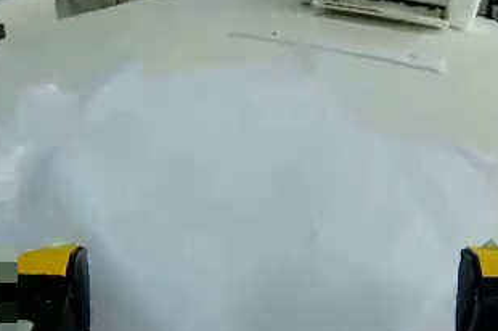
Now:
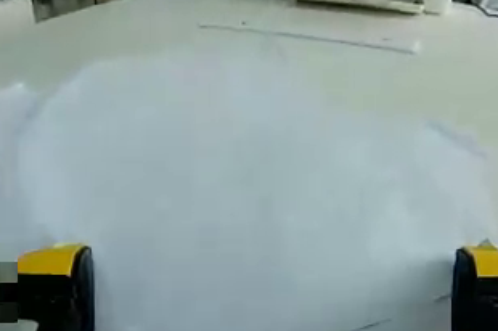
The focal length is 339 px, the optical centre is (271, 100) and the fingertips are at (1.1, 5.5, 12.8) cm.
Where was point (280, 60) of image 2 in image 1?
[307, 72]
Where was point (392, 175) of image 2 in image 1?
[417, 195]
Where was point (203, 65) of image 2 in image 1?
[237, 76]
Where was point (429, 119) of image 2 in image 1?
[450, 138]
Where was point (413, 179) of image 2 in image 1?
[435, 198]
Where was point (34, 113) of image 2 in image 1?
[61, 114]
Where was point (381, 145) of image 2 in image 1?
[408, 165]
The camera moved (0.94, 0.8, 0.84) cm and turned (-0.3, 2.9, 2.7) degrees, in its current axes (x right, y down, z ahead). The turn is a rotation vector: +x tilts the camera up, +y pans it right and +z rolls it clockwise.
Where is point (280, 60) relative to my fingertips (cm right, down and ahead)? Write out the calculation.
In image 1: (307, 72)
Lens distortion: small
Corrected for the turn = (307, 72) rotated by (0.3, -2.9, -2.7) degrees = (288, 69)
Parallax in y = 69 - 60 = 9 px, too small to triangulate
Depth ≈ 31.7 cm
Right of the camera = (x - centre x) × depth / focal length = (280 - 271) × 31.7 / 339 = 0.8 cm
Down from the camera = (y - centre y) × depth / focal length = (60 - 100) × 31.7 / 339 = -3.7 cm
From the fingertips = (right, down, depth) - fingertips = (0.8, -3.7, 31.7) - (1.1, 5.5, 12.8) = (-0.3, -9.2, 18.9) cm
If I closed now, would that point be between the fingertips? no
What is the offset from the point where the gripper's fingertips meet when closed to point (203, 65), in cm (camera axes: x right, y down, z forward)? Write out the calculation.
In image 1: (237, 76)
Lens distortion: too large to triangulate
Depth ≈ 30.4 cm
Right of the camera ≈ -6.3 cm
Down from the camera ≈ -3.2 cm
From the fingertips = (right, down, depth) - fingertips = (-6.3, -3.2, 30.4) - (1.1, 5.5, 12.8) = (-7.4, -8.7, 17.6) cm
If I closed now, would that point be between the fingertips? no
